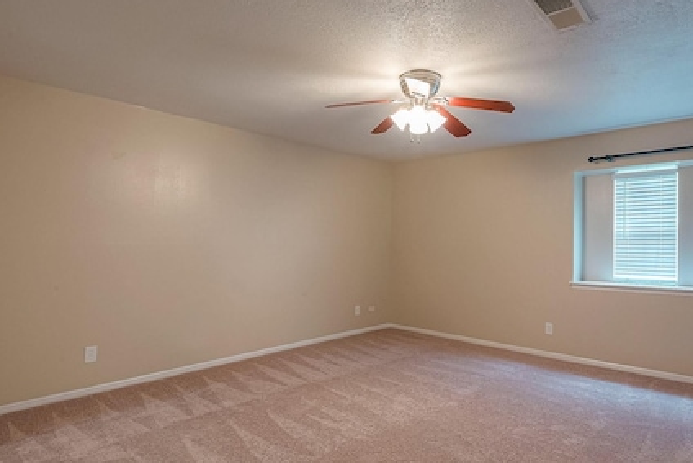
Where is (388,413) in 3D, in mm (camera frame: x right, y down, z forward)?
(334, 1361, 3535)

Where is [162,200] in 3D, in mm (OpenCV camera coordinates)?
(-1708, -312, 4446)

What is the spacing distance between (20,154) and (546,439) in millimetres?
4351

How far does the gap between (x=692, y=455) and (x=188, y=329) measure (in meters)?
4.16

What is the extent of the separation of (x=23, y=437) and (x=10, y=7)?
265 cm

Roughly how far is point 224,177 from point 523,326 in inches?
149

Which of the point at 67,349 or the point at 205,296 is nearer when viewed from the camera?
the point at 67,349

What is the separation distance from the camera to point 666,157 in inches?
164

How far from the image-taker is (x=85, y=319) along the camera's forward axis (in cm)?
404

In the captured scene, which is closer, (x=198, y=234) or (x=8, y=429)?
(x=8, y=429)

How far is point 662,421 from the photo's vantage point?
3.27 meters

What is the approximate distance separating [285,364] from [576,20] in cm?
404

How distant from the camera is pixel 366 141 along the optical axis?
211 inches

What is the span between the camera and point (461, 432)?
125 inches

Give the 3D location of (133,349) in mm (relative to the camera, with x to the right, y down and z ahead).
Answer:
(-1866, 1023, 4309)

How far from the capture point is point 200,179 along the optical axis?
4.69 metres

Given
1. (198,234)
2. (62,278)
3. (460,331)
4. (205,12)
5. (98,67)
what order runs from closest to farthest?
(205,12)
(98,67)
(62,278)
(198,234)
(460,331)

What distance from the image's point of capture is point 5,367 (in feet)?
12.0

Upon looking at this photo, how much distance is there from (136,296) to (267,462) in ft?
7.19

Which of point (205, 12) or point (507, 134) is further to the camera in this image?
point (507, 134)

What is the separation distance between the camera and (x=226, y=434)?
3228mm

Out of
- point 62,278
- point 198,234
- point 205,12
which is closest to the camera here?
point 205,12

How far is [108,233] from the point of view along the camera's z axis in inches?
163
